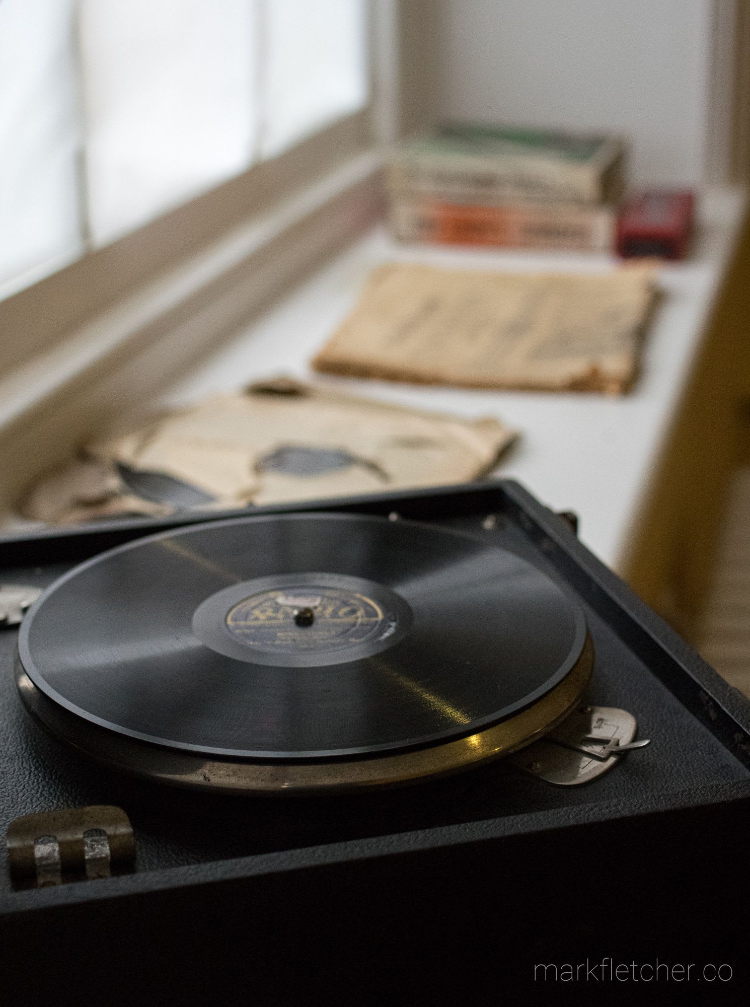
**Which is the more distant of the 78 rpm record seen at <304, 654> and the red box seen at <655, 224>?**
red box

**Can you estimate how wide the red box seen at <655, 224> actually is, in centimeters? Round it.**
6

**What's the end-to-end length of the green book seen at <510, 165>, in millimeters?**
209

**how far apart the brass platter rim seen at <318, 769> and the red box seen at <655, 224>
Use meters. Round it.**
0.95

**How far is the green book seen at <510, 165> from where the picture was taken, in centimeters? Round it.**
155

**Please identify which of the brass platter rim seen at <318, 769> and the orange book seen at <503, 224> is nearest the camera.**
brass platter rim

